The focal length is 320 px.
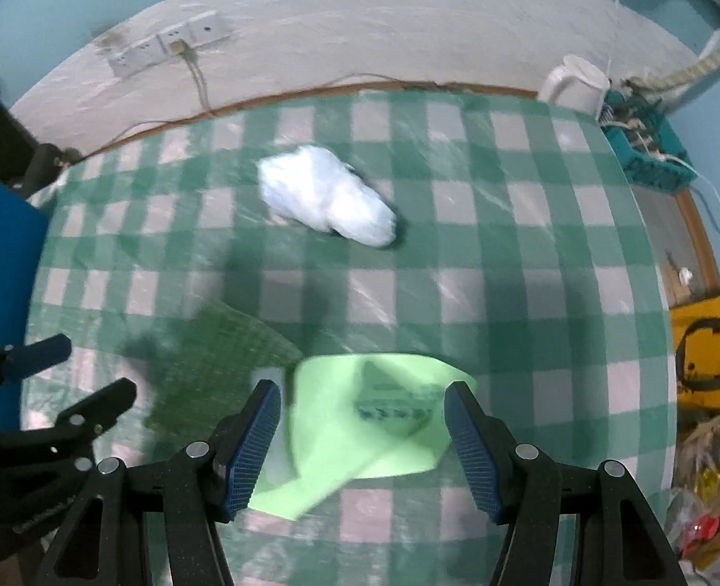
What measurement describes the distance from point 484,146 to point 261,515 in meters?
0.31

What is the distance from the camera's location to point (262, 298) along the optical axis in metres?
0.21

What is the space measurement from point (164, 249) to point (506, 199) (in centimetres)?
26.8

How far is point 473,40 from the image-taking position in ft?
1.84

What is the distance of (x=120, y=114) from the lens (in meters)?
0.66

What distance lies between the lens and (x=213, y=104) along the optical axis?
2.378 ft

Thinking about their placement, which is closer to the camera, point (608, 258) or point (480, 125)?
point (608, 258)

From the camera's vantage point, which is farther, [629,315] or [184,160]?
[184,160]

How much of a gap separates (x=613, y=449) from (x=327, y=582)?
0.694 feet

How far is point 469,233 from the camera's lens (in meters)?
0.21

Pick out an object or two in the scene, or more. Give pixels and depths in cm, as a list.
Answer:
- light green cloth (369,427): 17.6 cm

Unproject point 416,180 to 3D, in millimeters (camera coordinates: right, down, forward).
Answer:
(42, -84, 227)

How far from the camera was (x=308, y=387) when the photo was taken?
7.34 inches

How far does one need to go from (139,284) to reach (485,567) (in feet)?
1.07

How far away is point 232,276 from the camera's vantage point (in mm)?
217

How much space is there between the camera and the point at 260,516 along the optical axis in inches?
6.24

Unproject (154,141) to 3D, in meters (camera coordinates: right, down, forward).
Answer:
(-0.198, -0.148, 0.240)
